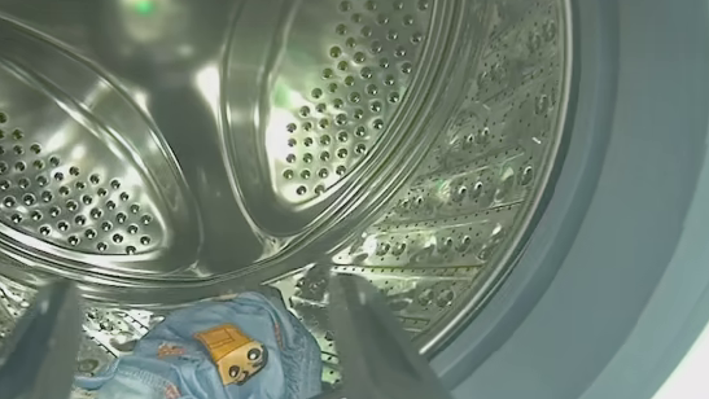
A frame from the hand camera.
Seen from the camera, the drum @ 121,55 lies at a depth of 44.0 cm.
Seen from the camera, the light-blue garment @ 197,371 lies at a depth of 32.2 cm.
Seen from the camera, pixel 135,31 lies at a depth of 43.5 cm.
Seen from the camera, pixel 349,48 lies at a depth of 50.9 cm.
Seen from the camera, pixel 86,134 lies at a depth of 46.0 cm.
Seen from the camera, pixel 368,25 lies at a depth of 50.4 cm.
